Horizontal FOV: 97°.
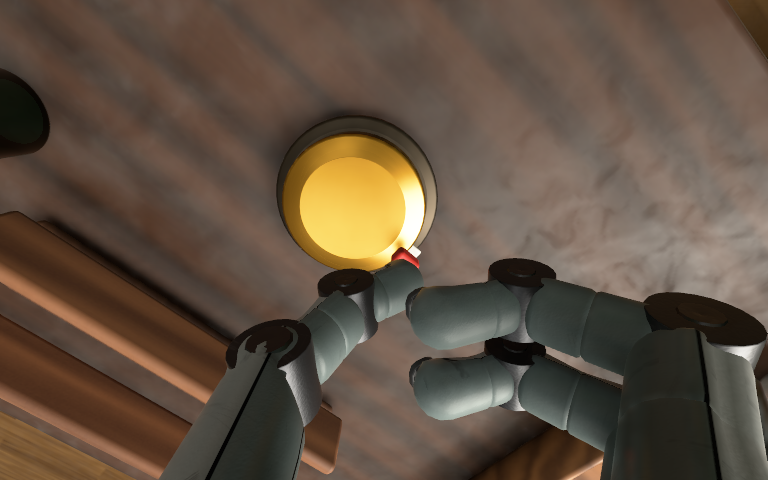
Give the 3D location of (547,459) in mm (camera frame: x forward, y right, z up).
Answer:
(325, 155, -208)

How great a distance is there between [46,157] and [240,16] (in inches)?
7.43

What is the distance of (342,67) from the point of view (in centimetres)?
23.1

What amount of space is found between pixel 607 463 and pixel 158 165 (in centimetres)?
30.7

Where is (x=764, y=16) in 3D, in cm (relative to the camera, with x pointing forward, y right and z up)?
(86.0, 95.6, 56.1)

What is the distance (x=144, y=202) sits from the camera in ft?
0.895

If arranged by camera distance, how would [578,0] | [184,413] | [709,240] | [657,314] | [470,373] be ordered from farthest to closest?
[184,413] > [709,240] > [578,0] > [470,373] > [657,314]

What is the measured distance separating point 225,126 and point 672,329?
269 mm

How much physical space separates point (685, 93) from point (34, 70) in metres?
0.445

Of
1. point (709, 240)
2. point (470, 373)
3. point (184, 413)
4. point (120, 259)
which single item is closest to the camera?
point (470, 373)

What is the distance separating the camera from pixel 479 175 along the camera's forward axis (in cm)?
25.4

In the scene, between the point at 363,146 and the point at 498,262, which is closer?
the point at 498,262

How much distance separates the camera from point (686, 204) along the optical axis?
0.841ft

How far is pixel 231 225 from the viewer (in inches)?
10.93

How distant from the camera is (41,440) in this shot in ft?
5.181

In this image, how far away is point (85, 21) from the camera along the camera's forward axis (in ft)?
0.742

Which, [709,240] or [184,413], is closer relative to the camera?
[709,240]

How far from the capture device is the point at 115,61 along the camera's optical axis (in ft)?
0.770

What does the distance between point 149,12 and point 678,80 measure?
34.9 centimetres

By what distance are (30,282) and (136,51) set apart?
6.47 inches

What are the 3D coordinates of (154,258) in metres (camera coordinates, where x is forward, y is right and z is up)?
(0.292, -0.196, -0.016)

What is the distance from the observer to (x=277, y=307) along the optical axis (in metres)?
0.306
